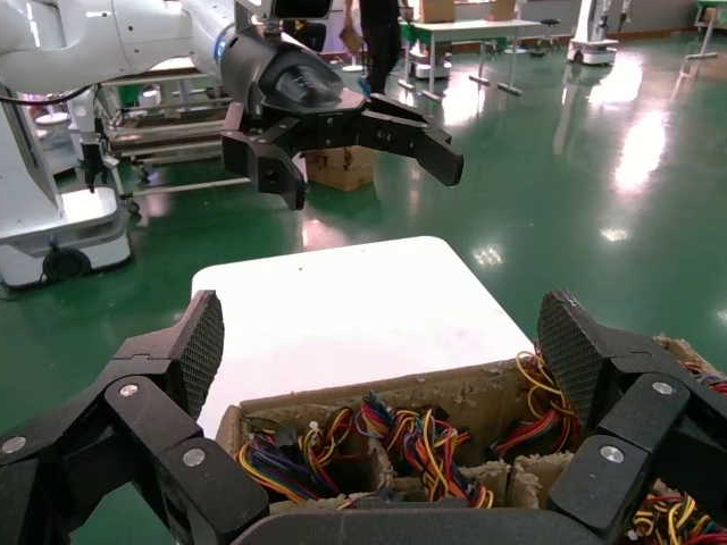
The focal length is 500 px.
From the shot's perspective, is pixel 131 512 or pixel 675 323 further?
pixel 675 323

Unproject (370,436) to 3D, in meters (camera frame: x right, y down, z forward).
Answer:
(0.005, 0.124, 0.372)

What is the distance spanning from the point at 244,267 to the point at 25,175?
132.6 centimetres

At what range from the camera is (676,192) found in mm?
2961

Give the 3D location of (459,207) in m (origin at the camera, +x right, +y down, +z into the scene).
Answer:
(0.548, -0.375, 2.869)

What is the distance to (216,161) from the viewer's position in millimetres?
3647

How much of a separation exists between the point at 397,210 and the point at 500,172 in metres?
0.885

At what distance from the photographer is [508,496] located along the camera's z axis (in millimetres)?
348

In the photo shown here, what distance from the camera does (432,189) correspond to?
3115 mm

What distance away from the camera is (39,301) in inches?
80.56

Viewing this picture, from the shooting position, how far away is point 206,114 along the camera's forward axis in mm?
3086

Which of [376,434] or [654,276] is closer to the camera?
[376,434]

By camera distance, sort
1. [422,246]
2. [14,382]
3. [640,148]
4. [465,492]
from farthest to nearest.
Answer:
1. [640,148]
2. [14,382]
3. [422,246]
4. [465,492]

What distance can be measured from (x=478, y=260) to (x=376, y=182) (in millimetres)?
1083

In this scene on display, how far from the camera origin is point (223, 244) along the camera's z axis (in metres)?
2.509

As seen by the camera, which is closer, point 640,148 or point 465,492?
point 465,492

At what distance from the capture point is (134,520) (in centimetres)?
112.8

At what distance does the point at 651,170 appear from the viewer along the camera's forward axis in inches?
128.48

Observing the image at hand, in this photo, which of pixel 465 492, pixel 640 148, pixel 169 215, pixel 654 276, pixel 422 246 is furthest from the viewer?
pixel 640 148

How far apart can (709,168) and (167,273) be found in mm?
3362

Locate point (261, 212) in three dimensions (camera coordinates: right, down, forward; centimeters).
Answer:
(-58.7, -34.4, 284.1)

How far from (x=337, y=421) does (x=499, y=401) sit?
142 millimetres

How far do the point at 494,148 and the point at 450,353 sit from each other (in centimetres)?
316.4
